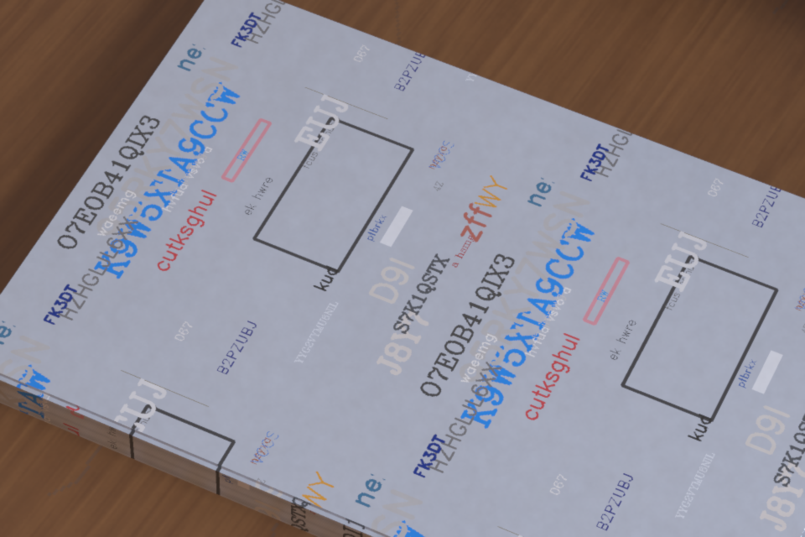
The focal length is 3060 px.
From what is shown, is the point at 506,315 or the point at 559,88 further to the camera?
the point at 559,88

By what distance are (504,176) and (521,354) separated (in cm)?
4.8

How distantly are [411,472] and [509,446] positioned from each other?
2.2 centimetres

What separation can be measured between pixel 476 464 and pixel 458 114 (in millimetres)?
94

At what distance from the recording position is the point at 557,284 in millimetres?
664

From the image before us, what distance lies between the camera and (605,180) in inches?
26.82

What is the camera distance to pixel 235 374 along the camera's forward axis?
0.647 m

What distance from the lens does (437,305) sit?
0.659 metres

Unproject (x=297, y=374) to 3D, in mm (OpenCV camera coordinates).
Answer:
(-22, 22, 648)

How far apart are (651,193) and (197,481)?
0.122 m

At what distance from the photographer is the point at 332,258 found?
0.666m

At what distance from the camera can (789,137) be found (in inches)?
27.69

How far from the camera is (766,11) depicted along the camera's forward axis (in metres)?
0.726

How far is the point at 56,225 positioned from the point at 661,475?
144 mm

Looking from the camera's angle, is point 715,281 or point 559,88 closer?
point 715,281

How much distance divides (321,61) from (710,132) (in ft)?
0.298

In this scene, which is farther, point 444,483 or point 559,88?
point 559,88

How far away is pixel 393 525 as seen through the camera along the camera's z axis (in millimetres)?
626

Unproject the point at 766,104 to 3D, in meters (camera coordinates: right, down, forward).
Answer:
(0.084, -0.038, 0.709)

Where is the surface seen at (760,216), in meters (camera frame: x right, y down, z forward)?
(0.079, -0.012, 0.676)

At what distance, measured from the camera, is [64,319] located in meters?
0.655
